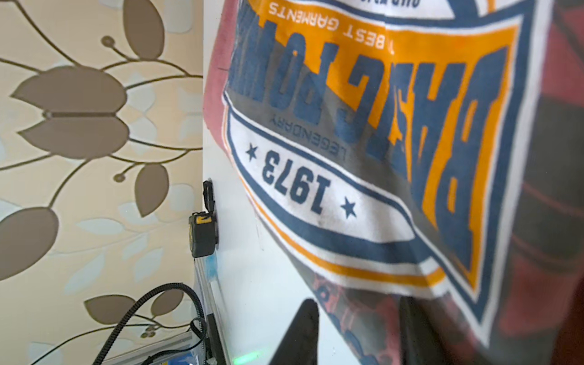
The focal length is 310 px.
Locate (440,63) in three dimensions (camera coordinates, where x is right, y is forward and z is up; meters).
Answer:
(0.037, 0.068, 0.028)

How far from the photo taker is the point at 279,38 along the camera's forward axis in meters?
0.136

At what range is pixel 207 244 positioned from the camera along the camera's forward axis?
0.523 m

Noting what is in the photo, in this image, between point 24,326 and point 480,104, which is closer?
point 480,104

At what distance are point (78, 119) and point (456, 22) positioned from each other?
0.663m

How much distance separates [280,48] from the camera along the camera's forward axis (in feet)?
0.443

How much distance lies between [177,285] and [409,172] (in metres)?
0.649

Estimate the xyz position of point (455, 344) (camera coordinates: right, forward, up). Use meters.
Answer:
(0.037, 0.067, -0.034)

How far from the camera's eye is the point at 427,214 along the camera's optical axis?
7.3 centimetres

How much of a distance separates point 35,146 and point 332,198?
64.7 cm

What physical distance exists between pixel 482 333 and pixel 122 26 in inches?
25.34

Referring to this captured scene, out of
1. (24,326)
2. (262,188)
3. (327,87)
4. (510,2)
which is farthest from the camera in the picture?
(24,326)

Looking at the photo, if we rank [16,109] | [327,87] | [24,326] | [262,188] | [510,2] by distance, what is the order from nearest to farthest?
[510,2], [327,87], [262,188], [16,109], [24,326]

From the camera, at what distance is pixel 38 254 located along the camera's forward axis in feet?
2.219

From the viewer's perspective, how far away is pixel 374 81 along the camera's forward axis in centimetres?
9.6

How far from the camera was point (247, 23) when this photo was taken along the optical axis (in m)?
0.167

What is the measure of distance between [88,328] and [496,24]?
2.999 feet

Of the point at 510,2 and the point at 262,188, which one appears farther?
the point at 262,188

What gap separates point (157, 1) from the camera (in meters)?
0.549

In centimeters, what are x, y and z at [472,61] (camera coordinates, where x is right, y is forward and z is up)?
(4.1, 6.0, 2.5)

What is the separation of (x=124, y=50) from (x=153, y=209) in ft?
0.988

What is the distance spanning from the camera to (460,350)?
0.215 feet
